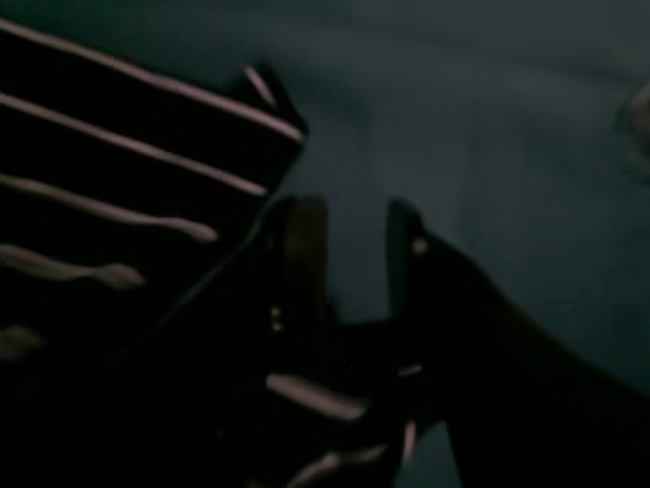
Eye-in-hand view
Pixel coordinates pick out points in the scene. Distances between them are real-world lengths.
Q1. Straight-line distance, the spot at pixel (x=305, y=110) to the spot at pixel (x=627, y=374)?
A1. 227 millimeters.

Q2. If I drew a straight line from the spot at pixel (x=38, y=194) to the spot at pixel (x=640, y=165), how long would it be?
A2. 299 millimeters.

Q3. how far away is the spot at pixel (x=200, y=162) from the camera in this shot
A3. 148 millimeters.

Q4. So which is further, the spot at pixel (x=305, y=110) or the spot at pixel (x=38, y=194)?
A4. The spot at pixel (x=305, y=110).

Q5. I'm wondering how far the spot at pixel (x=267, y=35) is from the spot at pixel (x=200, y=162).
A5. 69 millimeters.

